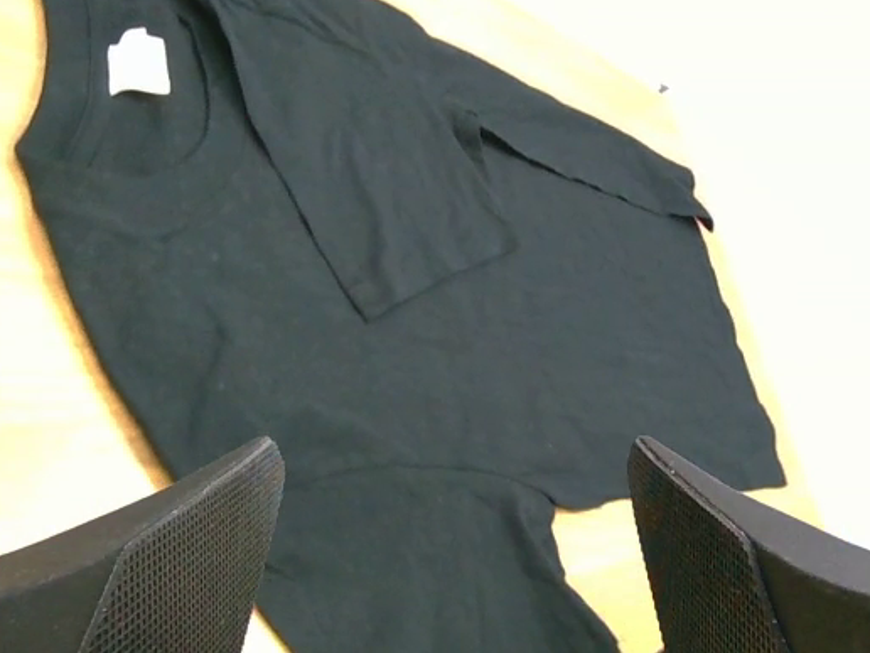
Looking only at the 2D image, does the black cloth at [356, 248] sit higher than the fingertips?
yes

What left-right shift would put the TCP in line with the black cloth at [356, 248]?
0.068 metres left

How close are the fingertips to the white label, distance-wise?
approx. 0.311 metres

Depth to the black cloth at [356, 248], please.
approx. 0.404 metres

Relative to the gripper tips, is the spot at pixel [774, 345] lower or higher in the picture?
higher

